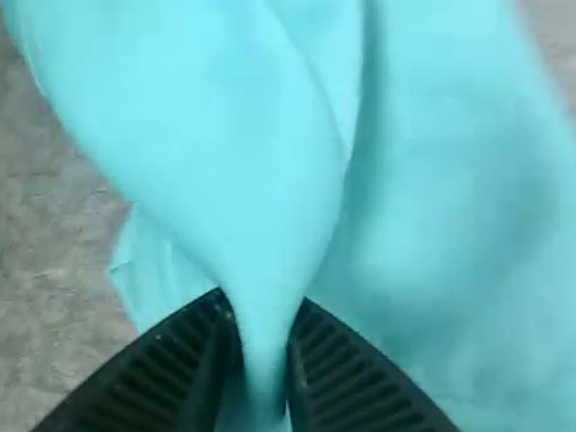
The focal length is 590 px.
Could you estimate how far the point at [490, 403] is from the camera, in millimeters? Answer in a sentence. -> From the viewpoint of this photo, the point at [490, 403] is 174 mm away.
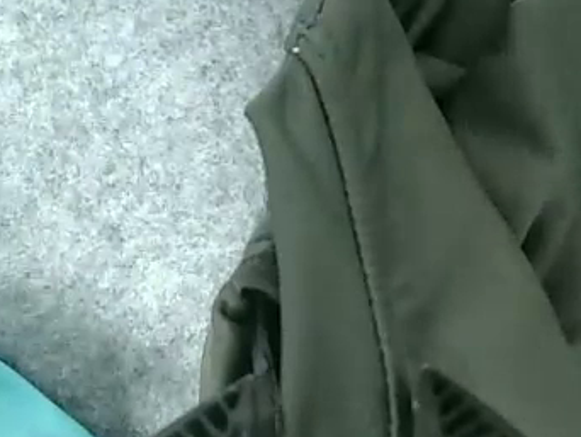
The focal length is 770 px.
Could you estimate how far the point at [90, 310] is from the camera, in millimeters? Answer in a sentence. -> From the viewpoint of this photo, the point at [90, 310] is 235 mm away.
